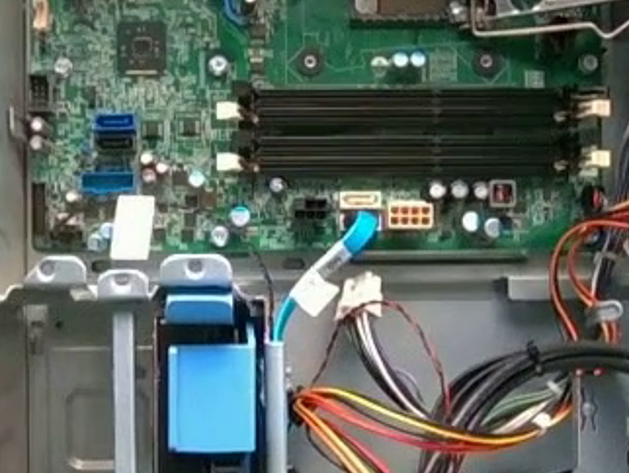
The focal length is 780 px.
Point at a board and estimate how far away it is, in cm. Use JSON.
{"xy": [139, 47], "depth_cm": 32.4}
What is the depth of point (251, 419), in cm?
18.9
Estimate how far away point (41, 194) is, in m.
0.321
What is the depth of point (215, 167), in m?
0.325
